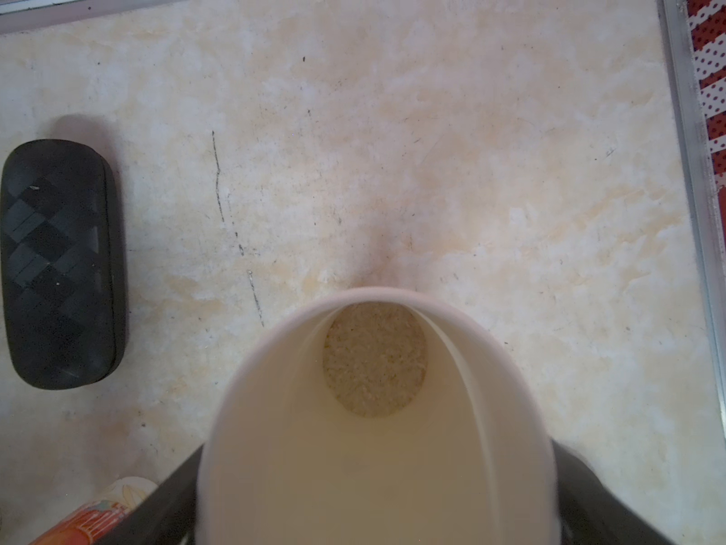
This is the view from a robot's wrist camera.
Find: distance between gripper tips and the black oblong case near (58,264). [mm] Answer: 246 mm
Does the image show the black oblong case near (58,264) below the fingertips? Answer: no
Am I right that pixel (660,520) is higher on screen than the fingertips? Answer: no
